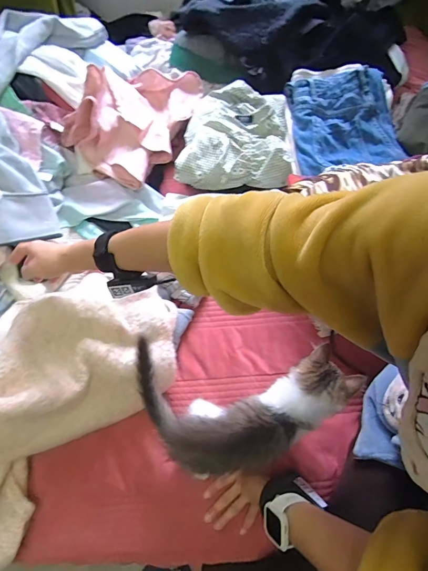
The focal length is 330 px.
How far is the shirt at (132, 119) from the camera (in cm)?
80.0
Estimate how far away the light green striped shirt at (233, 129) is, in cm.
80.4
